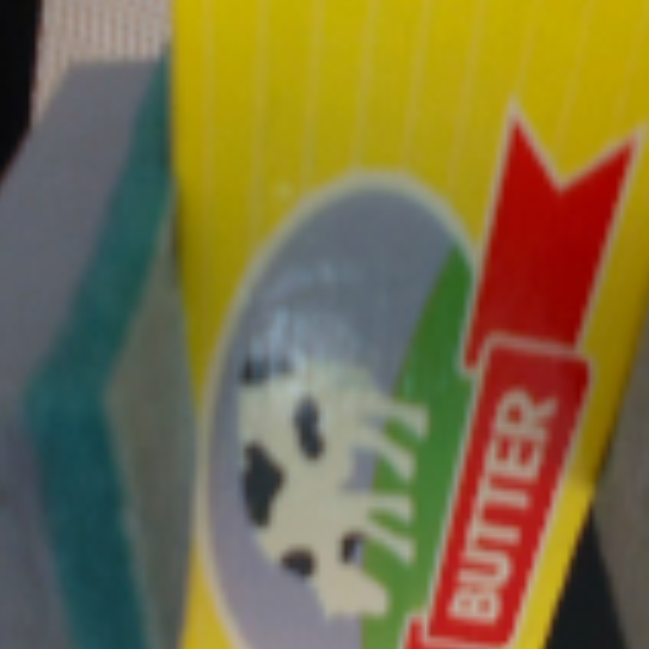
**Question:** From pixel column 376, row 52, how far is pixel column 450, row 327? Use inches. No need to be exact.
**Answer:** It's about 1 inch.

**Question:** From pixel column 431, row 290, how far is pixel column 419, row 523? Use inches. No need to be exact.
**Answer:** It's about 1 inch.

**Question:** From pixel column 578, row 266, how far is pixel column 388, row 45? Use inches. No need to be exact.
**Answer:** It's about 1 inch.

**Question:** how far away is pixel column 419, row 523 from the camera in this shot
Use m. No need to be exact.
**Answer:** Depth: 0.09 metres.

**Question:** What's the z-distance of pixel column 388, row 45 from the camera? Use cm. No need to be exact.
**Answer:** Estimated at 6 centimetres.

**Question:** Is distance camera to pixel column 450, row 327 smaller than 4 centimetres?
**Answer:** no

